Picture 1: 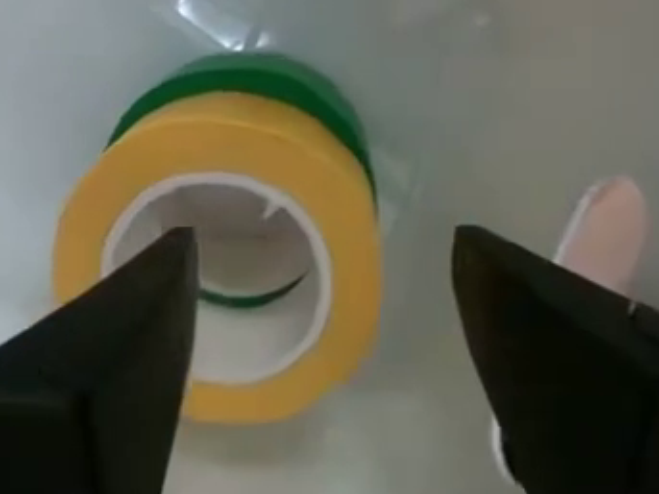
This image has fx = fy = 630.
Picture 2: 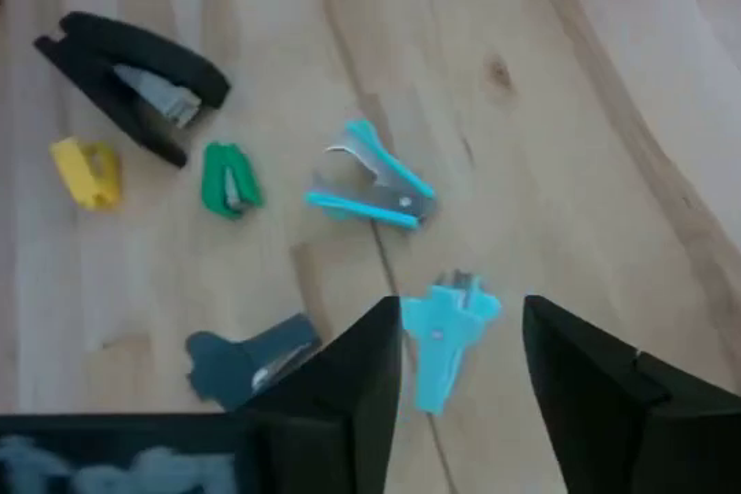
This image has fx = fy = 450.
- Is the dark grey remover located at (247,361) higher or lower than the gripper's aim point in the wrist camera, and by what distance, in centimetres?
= down 4.8
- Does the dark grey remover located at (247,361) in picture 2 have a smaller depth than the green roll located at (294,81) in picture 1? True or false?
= False.
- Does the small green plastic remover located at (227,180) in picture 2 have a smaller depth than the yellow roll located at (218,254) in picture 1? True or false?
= False.
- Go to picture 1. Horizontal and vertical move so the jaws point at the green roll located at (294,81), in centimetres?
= left 0.7 / up 2.4
